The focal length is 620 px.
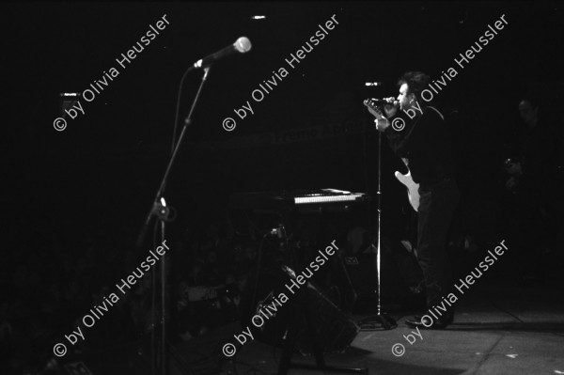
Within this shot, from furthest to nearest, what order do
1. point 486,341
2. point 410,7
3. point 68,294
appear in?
point 410,7
point 68,294
point 486,341

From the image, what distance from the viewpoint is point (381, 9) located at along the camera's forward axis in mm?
9438

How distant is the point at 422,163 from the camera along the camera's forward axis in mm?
4324

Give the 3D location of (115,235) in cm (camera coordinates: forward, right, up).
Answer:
(880, -237, -68)

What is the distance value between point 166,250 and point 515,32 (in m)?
8.23

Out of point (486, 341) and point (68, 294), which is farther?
point (68, 294)

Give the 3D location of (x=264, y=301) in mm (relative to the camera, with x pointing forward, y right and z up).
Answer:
(3936, -111, -723)

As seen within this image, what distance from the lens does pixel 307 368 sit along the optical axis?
11.4 feet

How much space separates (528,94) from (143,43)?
232 inches

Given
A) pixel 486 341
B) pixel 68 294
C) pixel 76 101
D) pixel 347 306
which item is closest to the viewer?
pixel 486 341

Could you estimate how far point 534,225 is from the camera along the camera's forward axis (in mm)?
6230

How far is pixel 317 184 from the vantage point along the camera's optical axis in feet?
38.8

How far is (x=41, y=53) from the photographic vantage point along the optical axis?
9.95 metres

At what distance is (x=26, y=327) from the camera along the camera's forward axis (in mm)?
5336

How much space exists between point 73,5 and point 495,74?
6.12 m

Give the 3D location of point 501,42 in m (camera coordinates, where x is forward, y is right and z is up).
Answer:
(9.51, 3.37, 2.22)

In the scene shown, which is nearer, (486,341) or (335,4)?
(486,341)

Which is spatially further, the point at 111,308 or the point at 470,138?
the point at 470,138

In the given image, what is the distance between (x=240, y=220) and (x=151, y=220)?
1.50 m

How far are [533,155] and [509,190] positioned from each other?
447 millimetres

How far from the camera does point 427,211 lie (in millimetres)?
4371

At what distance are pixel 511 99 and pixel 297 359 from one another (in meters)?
6.68

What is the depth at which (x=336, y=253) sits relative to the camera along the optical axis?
542 centimetres
